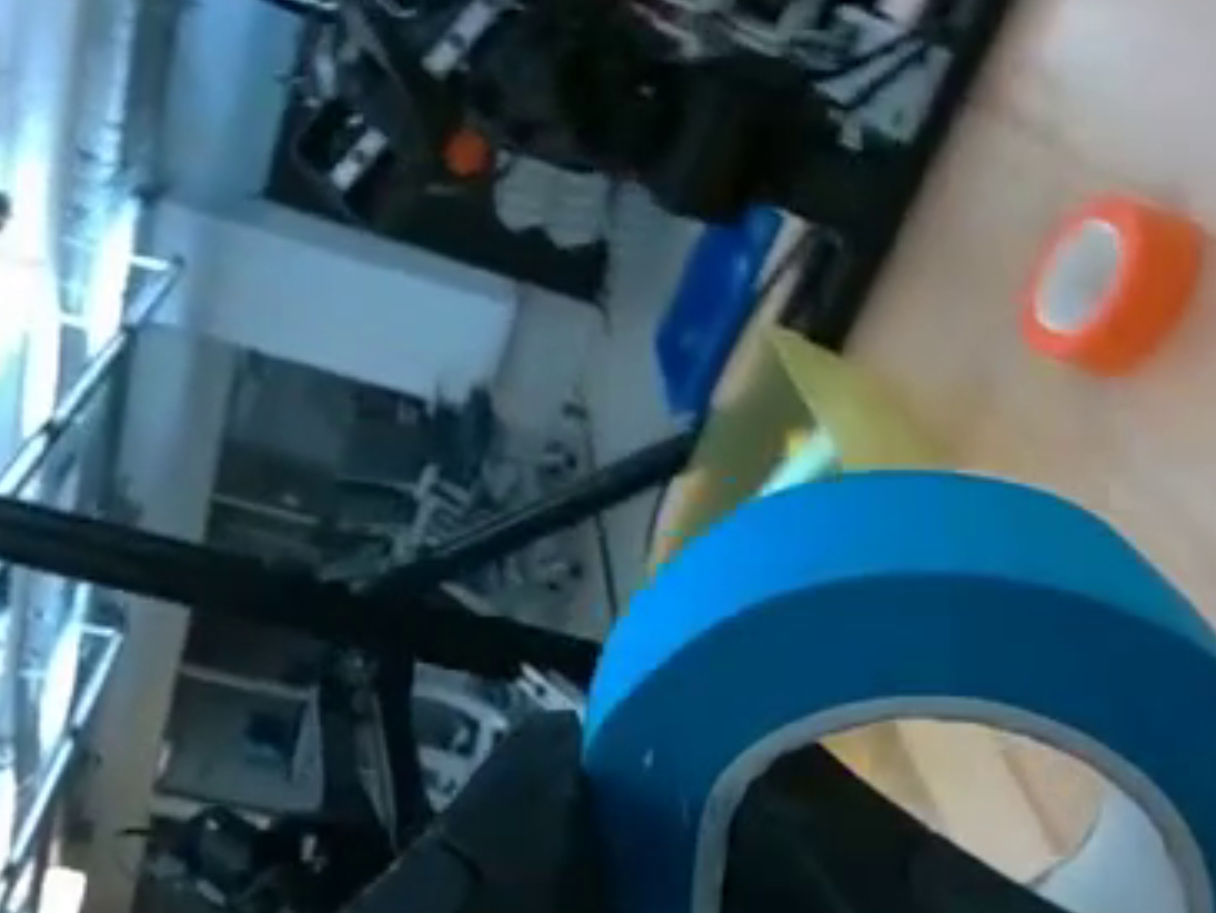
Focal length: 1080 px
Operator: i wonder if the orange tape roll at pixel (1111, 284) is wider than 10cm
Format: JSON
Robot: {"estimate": false}
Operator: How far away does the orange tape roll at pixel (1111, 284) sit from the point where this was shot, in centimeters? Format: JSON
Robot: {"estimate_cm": 39}
